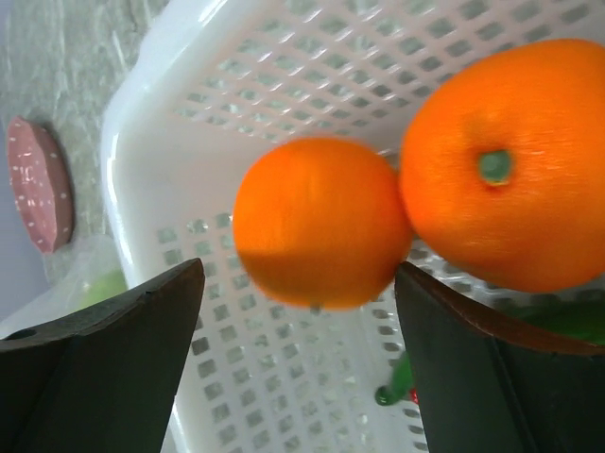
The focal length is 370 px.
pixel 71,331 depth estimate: 7.7 cm
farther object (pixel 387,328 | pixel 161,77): Pixel 387,328
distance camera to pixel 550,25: 12.9 cm
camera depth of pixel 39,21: 44.5 cm
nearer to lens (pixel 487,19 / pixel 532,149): Pixel 532,149
